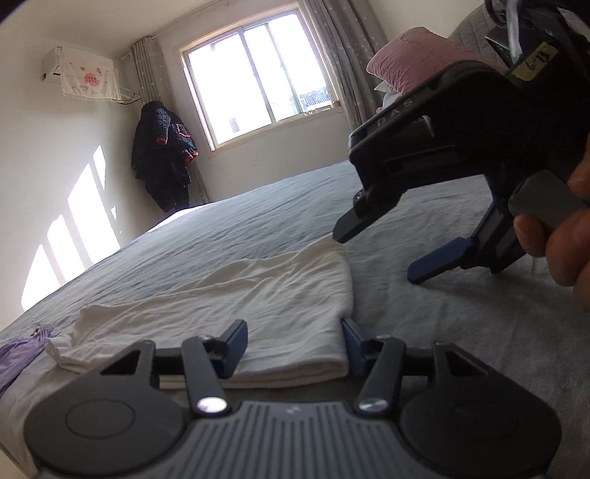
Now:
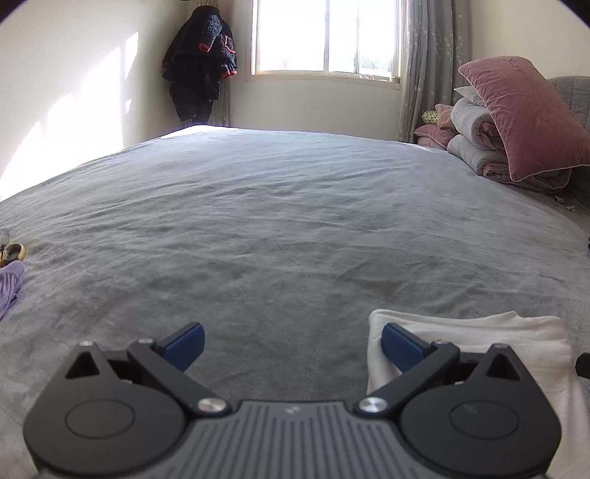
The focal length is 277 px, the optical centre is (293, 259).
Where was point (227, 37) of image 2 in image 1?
[178, 124]
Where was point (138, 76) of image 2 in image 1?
[114, 184]
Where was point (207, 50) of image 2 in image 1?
[164, 142]
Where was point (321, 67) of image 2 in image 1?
[269, 121]
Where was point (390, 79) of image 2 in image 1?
[331, 106]
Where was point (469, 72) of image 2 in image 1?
[374, 67]
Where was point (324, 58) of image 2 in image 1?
[268, 112]
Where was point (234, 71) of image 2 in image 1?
[195, 153]
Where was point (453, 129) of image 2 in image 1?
hidden
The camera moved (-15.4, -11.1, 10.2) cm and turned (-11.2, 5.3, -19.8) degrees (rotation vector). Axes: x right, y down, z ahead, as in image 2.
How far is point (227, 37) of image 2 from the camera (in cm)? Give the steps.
Same point in image 1: (178, 124)
Lens distortion: too large to triangulate
Depth by eye ≈ 181.9 cm
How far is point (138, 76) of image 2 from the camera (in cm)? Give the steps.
Same point in image 1: (114, 184)
Lens distortion: too large to triangulate
Depth by eye ≈ 156.1 cm
